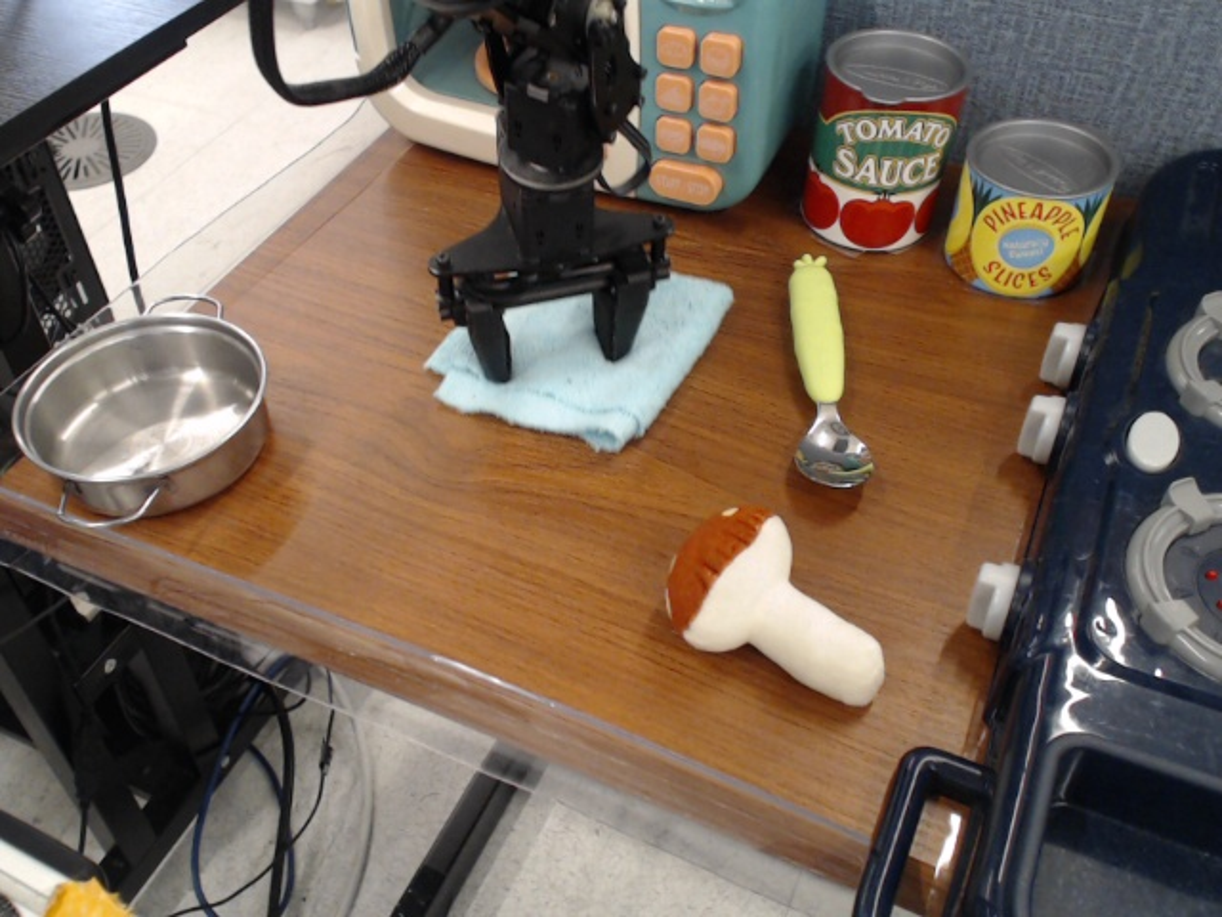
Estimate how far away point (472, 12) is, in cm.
35.0
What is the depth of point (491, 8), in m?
0.343
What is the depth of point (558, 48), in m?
0.379
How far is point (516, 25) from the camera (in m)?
0.348
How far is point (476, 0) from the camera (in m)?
0.333
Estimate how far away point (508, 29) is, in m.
0.355
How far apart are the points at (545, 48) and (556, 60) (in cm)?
1.2
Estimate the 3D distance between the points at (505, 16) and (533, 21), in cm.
1.2
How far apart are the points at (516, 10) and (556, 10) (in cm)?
1.7
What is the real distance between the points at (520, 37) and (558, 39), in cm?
1.7
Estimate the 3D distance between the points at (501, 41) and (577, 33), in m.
0.026
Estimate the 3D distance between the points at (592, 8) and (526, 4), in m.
0.036
